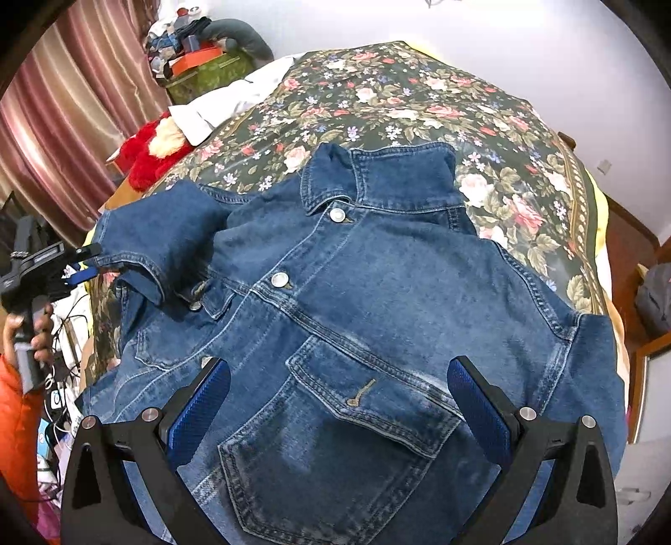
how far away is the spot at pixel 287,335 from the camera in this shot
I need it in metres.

0.208

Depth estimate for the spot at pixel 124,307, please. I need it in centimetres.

27.3

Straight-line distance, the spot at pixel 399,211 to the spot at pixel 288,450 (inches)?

9.3

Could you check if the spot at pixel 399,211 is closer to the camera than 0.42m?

Yep.

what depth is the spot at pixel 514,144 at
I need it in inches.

11.5

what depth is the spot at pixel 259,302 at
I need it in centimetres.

22.4

